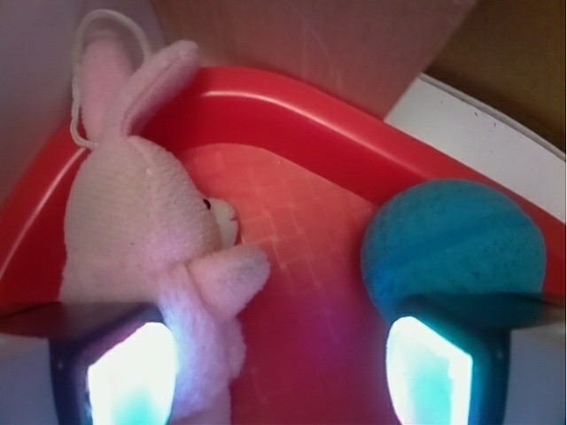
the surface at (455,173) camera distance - 76mm
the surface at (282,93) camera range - 80mm
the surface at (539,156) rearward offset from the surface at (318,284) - 22mm
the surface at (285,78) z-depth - 82mm
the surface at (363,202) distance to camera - 92mm
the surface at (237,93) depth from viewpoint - 80mm
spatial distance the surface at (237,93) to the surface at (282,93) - 12mm
